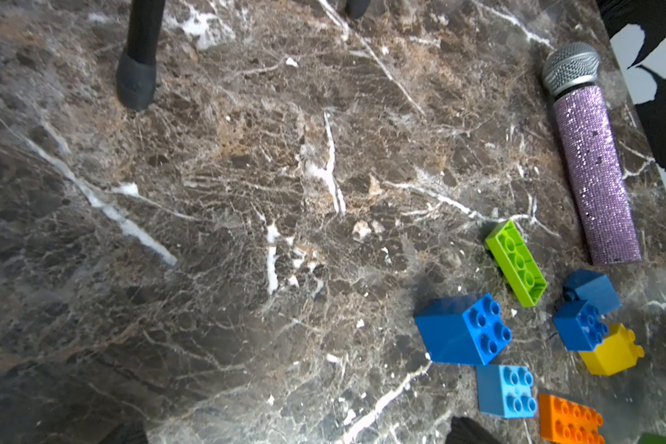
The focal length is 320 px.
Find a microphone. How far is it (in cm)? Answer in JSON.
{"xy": [570, 68], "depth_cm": 35.6}
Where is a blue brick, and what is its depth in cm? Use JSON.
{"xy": [466, 333], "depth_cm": 19.2}
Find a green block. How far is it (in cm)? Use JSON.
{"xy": [506, 246], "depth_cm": 26.8}
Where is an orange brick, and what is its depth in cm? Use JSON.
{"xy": [570, 422], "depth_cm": 25.8}
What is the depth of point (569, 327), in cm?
28.6
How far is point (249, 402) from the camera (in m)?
0.164
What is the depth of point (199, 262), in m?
0.169
